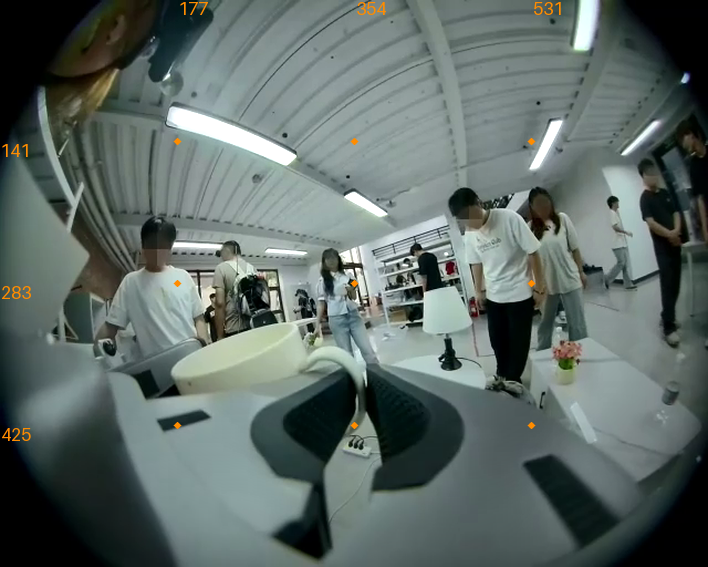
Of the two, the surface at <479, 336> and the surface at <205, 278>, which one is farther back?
surface at <205, 278>

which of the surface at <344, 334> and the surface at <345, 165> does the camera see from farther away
surface at <345, 165>

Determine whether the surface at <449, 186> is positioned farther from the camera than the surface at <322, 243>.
no

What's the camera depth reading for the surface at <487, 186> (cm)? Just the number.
293

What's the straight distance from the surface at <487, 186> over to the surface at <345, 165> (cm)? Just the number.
326

